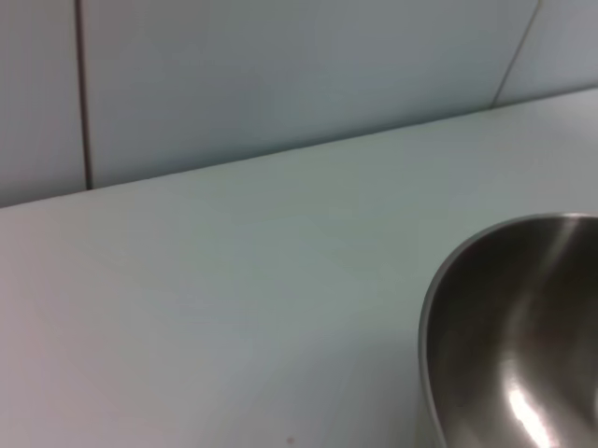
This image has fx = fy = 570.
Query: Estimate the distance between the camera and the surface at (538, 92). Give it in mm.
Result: ~587 mm
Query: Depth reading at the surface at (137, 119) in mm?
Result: ~345 mm
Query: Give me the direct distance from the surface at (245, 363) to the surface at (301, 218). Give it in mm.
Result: ~120 mm
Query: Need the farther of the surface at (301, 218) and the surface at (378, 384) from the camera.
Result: the surface at (301, 218)
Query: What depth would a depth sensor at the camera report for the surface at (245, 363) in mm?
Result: ~284 mm
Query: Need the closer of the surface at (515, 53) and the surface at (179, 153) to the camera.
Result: the surface at (179, 153)
